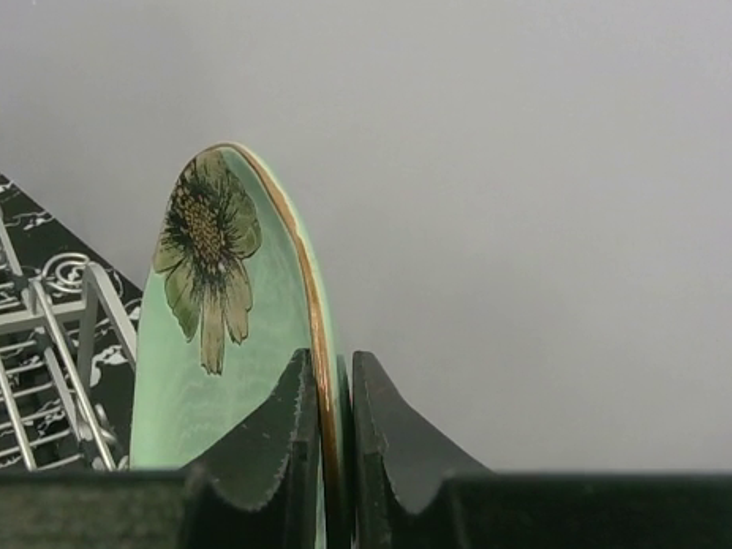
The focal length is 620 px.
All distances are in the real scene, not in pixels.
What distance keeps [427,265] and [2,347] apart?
394 mm

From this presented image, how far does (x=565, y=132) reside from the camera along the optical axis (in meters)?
0.347

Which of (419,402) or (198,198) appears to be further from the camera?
(419,402)

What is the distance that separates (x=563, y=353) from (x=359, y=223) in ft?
0.547

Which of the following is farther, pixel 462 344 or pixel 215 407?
pixel 462 344

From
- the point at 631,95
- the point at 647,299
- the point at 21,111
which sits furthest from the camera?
the point at 21,111

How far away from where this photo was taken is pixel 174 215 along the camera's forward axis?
247 mm

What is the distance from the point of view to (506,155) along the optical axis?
0.371m

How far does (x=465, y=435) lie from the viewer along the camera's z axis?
49.1 centimetres

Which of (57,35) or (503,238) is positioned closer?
(503,238)

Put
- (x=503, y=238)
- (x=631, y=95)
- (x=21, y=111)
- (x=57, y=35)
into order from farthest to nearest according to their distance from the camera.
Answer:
(x=21, y=111)
(x=57, y=35)
(x=503, y=238)
(x=631, y=95)

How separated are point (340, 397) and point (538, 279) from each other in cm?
29.9

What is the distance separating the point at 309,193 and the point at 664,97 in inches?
9.69

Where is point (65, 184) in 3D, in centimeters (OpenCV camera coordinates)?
(-31.6, -9.5, 63.9)

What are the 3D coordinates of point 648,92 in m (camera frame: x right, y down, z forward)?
(0.142, -0.092, 0.317)

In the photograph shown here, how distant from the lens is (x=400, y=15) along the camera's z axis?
0.366 m

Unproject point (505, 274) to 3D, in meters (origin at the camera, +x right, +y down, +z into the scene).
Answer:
(0.090, 0.000, 0.408)

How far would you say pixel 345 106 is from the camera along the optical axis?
41.5 centimetres

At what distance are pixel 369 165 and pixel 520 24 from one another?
13.5cm

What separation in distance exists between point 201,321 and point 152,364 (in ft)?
0.176

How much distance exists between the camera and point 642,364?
38.5 centimetres

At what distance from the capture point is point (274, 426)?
3.75 inches

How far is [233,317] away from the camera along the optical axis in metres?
0.216
